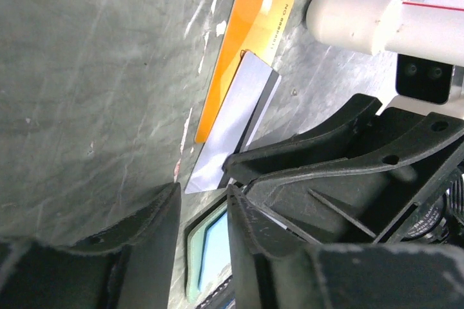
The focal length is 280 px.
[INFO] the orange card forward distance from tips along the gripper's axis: 6.1 cm
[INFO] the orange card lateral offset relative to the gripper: Right by 2.7 cm
